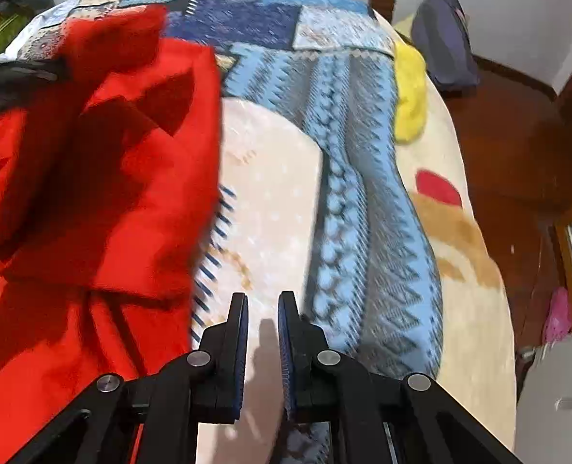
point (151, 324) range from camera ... 0.157 m
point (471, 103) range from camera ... 1.084 m
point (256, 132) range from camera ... 0.220 m
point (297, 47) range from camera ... 0.309 m
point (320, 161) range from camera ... 0.204 m
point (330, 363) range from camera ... 0.074 m
